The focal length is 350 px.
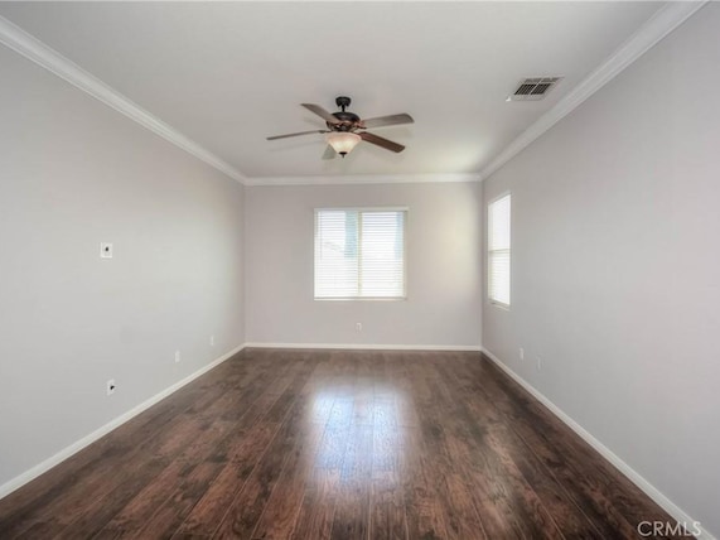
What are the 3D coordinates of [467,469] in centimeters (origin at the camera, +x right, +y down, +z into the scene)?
(70, 131, 229)

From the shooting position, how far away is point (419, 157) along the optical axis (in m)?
4.47

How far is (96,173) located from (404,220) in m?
3.95

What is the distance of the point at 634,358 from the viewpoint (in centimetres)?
220

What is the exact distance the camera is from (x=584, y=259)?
9.02 feet

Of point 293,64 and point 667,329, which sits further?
point 293,64

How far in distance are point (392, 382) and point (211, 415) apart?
1.93 meters

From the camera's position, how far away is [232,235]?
5150 mm

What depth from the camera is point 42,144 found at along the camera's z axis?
2227 millimetres

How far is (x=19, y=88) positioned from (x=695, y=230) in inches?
153

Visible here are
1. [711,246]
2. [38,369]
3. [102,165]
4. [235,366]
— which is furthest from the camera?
[235,366]

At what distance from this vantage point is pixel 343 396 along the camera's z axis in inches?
140

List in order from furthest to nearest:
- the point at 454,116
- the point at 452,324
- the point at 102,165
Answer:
the point at 452,324 → the point at 454,116 → the point at 102,165

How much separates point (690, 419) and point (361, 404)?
2349mm

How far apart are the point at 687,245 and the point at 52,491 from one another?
382cm

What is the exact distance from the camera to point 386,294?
556 cm

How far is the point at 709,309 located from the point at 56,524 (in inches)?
136

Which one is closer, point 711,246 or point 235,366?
point 711,246

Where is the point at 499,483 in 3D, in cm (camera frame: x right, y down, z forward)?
(86, 132, 215)

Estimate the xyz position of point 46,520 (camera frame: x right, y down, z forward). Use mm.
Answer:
(-1661, 1323, 1806)

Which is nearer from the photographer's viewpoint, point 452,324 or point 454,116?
point 454,116

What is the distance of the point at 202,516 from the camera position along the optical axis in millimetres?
1848

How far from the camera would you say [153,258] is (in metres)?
3.34
